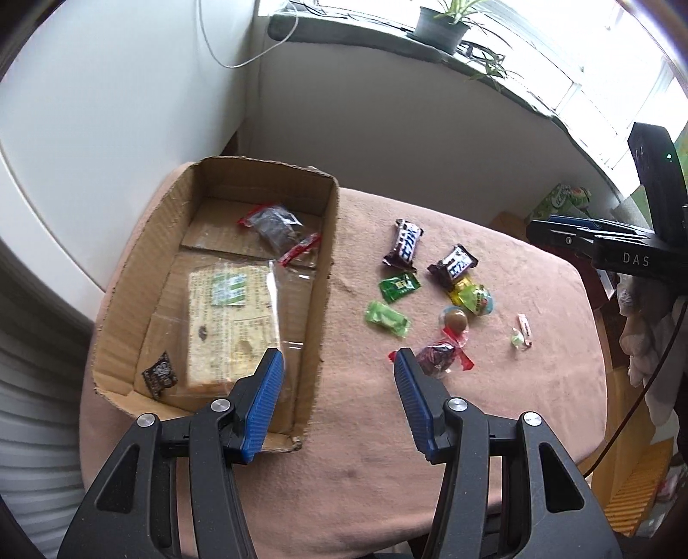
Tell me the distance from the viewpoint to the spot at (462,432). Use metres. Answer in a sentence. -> The spot at (462,432) has a depth from the camera of 0.061 m.
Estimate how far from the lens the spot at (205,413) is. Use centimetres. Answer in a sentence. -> The z-distance from the camera to the spot at (205,413) is 6.9 cm.
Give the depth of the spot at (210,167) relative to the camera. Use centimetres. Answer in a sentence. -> The estimated depth of the spot at (210,167) from the camera is 25.2 cm.
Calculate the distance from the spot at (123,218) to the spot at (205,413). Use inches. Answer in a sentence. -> The distance of the spot at (123,218) from the spot at (205,413) is about 11.8 in.
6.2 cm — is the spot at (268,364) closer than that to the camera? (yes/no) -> No.
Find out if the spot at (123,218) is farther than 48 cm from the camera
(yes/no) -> No.
